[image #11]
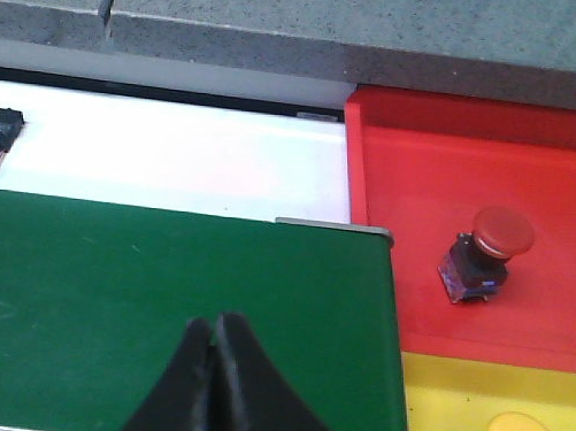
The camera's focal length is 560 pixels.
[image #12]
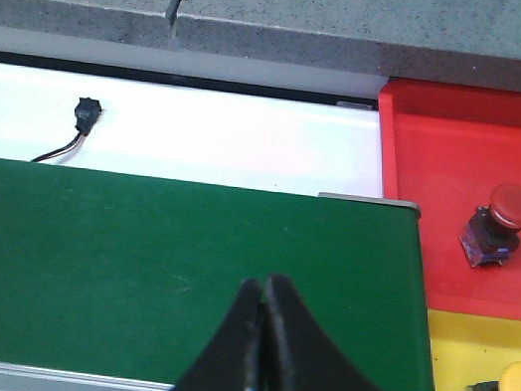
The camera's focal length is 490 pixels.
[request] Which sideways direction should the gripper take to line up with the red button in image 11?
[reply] right
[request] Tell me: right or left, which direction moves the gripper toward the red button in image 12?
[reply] right
